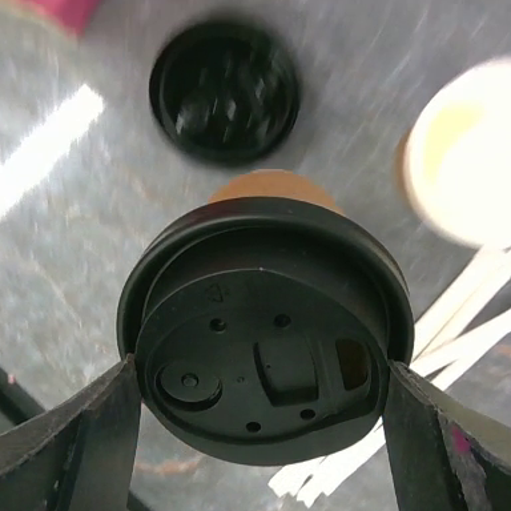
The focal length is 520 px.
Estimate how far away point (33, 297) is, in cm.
37.2
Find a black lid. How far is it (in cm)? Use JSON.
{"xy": [225, 89], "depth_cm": 32.2}
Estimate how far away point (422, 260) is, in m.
0.37
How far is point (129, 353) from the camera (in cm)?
15.0
